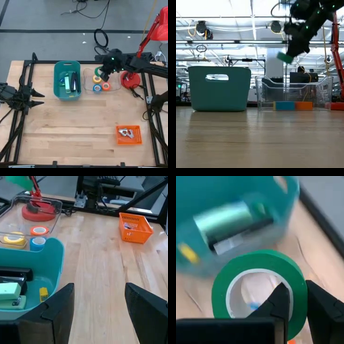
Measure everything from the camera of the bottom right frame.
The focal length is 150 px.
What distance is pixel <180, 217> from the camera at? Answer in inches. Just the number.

14.4

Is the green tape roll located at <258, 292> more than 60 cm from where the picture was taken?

nope

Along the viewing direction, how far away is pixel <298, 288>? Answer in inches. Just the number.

3.5

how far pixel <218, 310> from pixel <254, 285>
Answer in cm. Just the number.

22.6

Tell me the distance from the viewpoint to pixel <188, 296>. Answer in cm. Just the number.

33.3

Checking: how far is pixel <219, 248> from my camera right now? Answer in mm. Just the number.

330

